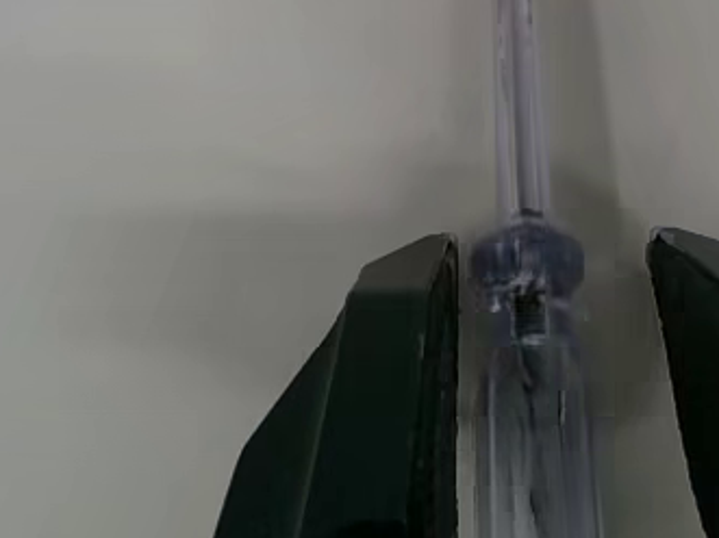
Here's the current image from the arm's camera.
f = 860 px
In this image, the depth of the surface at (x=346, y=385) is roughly 7.2 cm.
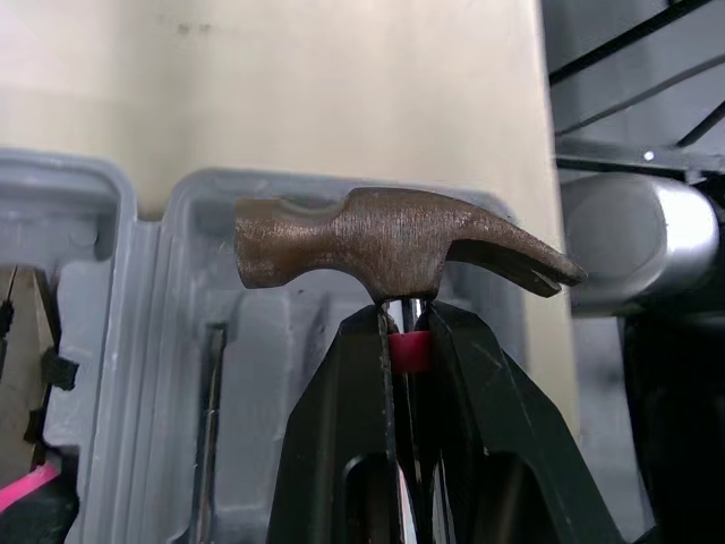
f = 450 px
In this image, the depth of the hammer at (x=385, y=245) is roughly 9.1 cm.
